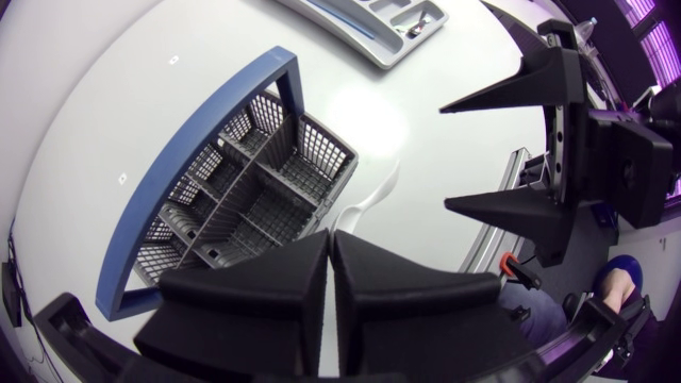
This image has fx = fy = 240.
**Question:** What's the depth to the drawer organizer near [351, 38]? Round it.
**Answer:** 35cm.

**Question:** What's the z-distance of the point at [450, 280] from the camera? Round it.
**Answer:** 4cm.

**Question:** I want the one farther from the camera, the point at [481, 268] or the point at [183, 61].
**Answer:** The point at [183, 61].

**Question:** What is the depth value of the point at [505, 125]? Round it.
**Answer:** 40cm.

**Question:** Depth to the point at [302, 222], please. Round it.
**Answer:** 30cm.

